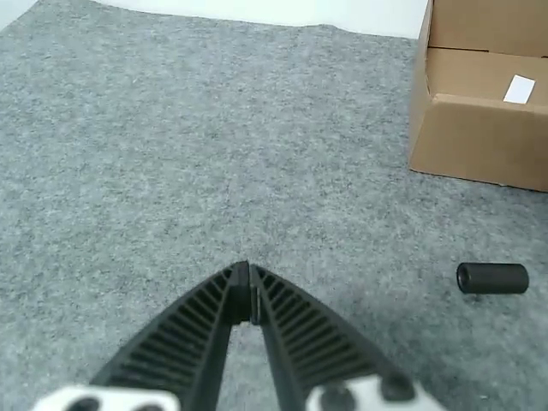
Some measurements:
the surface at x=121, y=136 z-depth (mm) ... 334
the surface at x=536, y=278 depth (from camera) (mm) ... 239
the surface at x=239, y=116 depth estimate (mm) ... 345
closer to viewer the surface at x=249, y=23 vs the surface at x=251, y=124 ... surface at x=251, y=124
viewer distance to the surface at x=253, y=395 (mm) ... 205
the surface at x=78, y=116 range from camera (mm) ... 354
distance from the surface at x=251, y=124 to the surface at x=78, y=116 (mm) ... 160
